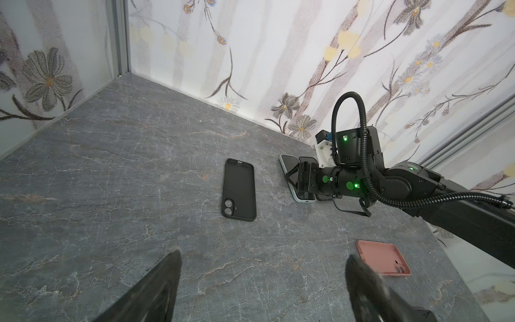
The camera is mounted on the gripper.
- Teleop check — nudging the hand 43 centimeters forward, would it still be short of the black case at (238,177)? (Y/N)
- N
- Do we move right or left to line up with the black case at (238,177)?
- left
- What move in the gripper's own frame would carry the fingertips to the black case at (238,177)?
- 5.4 centimeters left, 14.3 centimeters down, 30.8 centimeters forward
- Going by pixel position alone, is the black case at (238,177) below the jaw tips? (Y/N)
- N
